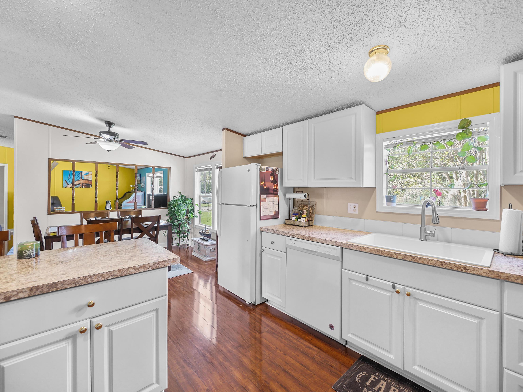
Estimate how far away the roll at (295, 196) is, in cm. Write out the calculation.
Edge pixels: (285, 196), (308, 196)
Physical span ≈ 29.0 cm
Span in pixels = 308 - 285 = 23 px
Focal length ≈ 210 px
Distance = focal length · physical span / span in pixels = 210 · 29.0 / 23 = 264.8 cm
